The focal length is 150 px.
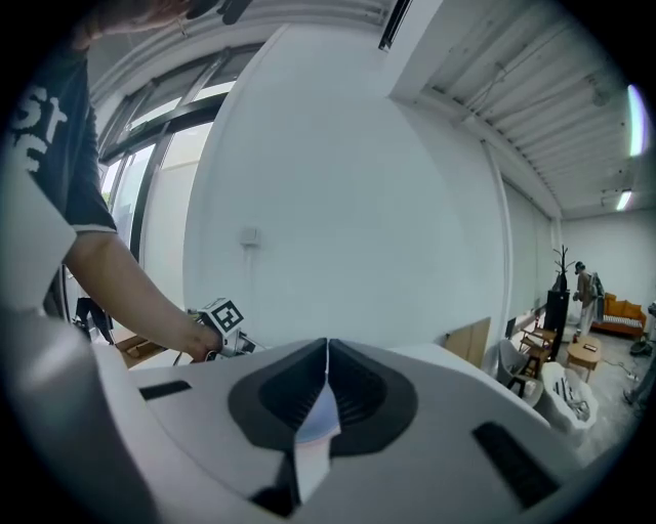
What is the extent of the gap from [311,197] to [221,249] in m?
0.504

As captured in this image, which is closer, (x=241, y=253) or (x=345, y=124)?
(x=241, y=253)

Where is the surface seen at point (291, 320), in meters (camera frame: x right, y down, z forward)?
(-0.181, 0.280, 0.693)

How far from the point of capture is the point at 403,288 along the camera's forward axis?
2.509 feet

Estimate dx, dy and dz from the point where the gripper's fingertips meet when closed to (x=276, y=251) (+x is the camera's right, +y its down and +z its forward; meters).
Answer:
(-0.241, -0.101, 0.586)

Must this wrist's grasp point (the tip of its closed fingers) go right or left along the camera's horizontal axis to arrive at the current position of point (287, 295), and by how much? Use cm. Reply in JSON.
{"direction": "left", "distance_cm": 18.9}

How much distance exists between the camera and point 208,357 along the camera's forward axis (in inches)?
9.12

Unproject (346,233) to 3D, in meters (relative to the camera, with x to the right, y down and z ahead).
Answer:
(0.082, -0.134, 0.733)

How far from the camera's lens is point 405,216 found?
2.548ft

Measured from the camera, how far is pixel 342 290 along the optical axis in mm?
724

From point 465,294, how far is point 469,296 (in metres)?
0.057

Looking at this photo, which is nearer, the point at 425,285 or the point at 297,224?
the point at 297,224

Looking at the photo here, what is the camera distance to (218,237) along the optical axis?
2.163 feet

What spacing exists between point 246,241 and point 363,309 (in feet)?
2.115

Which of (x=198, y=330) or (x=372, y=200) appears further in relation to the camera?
(x=372, y=200)

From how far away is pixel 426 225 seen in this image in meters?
0.795

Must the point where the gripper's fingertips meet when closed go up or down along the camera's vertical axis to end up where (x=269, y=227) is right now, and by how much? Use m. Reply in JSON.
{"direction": "up", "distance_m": 0.212}

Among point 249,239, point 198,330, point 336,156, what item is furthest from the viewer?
point 336,156

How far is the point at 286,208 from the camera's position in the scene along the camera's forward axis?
700 millimetres

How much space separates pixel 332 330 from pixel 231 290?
0.527 metres

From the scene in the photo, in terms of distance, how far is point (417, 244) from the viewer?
2.567 feet

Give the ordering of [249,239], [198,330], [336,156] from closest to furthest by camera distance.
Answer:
[198,330] < [249,239] < [336,156]

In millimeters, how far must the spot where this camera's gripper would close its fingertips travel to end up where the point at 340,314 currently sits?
649

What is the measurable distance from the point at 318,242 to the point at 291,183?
323 millimetres

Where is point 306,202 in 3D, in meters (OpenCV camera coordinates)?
(-0.110, -0.287, 0.712)

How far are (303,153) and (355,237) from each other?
0.527 m

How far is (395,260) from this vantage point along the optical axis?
0.761 metres
